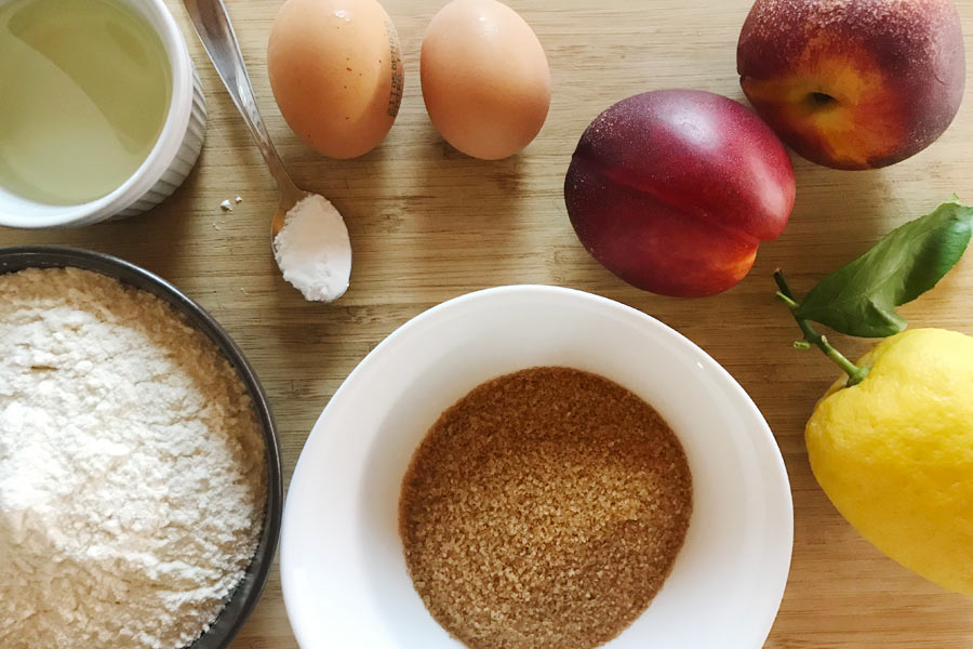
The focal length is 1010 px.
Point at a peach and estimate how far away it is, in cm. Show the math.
Position in the image: (679, 191)
Opposite edges: (564, 194), (794, 187)
Size in the image = √((794 − 564)² + (194 − 187)²) = 230 px
Physical size ≈ 6.9 cm
Distance from the camera = focal length × physical size ÷ size in the image = 1010 × 6.9 ÷ 230 = 30.3 cm
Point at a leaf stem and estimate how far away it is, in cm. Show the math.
Position in the image: (816, 336)
Opposite edges: (774, 272), (858, 382)
Size in the image = √((858 − 774)² + (382 − 272)²) = 138 px
Physical size ≈ 4.3 cm
Distance from the camera = focal length × physical size ÷ size in the image = 1010 × 4.3 ÷ 138 = 31.5 cm
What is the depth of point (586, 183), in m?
0.308
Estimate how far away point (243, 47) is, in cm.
33.8
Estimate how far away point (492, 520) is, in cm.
32.1
